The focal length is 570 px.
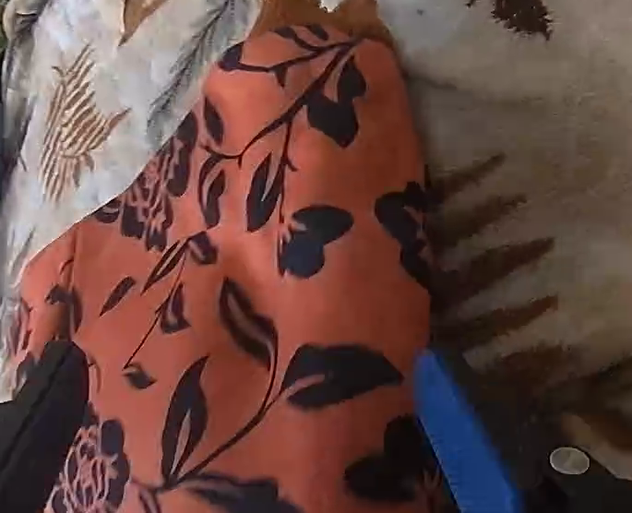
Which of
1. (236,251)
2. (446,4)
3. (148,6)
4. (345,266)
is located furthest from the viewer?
(148,6)

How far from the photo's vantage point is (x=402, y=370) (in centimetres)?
13.7

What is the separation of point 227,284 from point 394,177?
0.187 ft

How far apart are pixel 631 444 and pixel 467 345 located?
0.059 meters

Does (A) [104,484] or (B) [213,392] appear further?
(A) [104,484]

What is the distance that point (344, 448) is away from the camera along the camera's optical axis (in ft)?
0.422

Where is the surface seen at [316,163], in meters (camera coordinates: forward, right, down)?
(0.151, 0.000, -0.025)

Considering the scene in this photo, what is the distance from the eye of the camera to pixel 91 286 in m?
0.234

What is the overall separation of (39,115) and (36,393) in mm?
494

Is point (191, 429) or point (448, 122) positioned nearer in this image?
point (191, 429)

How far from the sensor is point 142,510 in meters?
0.165

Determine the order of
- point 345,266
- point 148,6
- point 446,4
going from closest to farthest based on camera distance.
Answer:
point 345,266, point 446,4, point 148,6

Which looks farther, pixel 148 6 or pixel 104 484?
pixel 148 6

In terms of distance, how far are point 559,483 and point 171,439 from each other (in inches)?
4.70

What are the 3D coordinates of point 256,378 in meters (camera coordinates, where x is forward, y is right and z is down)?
(0.147, -0.015, 0.033)

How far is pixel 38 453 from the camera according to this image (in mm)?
83

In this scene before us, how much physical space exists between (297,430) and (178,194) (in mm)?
103

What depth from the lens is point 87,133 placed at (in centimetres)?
40.5

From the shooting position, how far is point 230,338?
157 millimetres

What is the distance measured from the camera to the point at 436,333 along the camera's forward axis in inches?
6.74

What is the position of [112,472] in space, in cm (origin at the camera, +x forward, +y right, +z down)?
(18.5, -7.1, 8.0)

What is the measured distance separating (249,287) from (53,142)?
1.244 feet

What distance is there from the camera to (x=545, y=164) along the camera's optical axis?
155 mm
